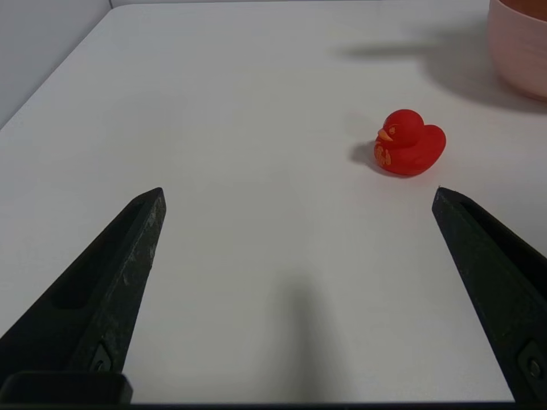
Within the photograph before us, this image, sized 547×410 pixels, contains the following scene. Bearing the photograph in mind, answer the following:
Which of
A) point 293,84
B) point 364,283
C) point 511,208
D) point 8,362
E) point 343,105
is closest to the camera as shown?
point 8,362

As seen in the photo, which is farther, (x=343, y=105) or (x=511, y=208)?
(x=343, y=105)

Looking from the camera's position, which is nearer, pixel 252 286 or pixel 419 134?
pixel 252 286

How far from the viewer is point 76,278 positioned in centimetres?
7.9

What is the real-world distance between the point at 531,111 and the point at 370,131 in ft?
0.48

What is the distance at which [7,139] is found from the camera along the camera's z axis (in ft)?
1.00

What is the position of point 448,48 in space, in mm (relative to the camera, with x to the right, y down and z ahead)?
(198, -177, 416)

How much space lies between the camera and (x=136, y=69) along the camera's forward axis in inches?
15.60

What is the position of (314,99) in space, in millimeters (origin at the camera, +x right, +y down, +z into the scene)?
(38, -98, 340)

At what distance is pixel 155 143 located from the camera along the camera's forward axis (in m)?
0.29

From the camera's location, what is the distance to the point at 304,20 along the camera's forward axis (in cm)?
49.5

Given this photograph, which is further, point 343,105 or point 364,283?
point 343,105

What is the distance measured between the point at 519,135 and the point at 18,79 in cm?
44.8

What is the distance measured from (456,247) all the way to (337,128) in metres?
0.21

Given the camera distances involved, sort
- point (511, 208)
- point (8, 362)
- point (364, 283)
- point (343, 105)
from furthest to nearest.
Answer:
1. point (343, 105)
2. point (511, 208)
3. point (364, 283)
4. point (8, 362)

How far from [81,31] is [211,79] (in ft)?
0.73

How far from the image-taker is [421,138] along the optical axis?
0.822ft

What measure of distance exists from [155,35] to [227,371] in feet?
1.44

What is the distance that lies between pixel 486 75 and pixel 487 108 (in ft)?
0.23

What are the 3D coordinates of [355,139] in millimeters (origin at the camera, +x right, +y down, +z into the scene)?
(65, -52, 293)

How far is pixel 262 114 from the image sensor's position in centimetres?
32.3

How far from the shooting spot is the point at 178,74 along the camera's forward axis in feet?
1.26

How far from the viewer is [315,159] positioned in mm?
276
